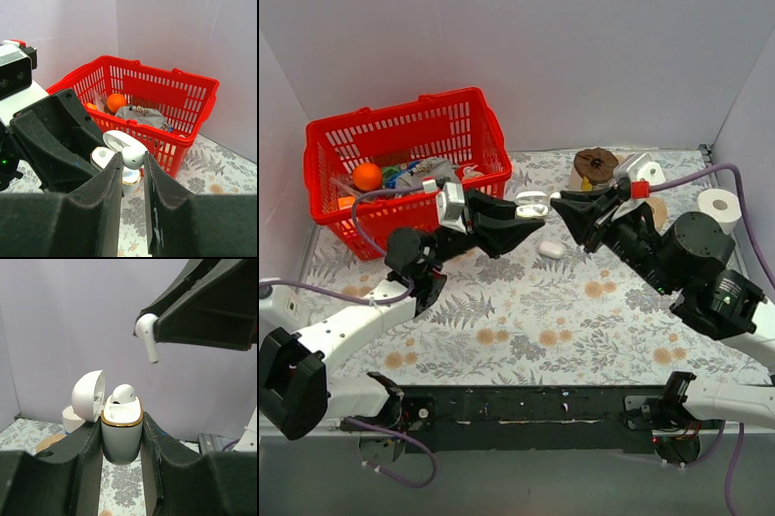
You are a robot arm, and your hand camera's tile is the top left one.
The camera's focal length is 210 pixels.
[request] camera distance: the spot at (203, 31) less than the spot at (112, 83)? Yes or no?
[reply] yes
[request] Find the distance between the spot at (86, 98) and the camera. Reply in plain English.
[reply] 77.6cm.
[request] Can you tell how far the spot at (216, 172) is from the camera? Reply in plain English.
[reply] Approximately 68.1cm.
[request] Estimate the distance from the camera to the spot at (7, 195). Reply in plain English.
[reply] It's 3.4cm away.
[request] Between the spot at (7, 195) and the spot at (216, 172), how far is it? Reply in plain English.
[reply] About 73.0cm.
[request] Would you say the spot at (144, 218) sits under 30cm away from the camera? Yes or no?
[reply] no
[request] What is the depth value of the spot at (19, 185)? Reply in plain English.
[reply] It's about 66.0cm away.
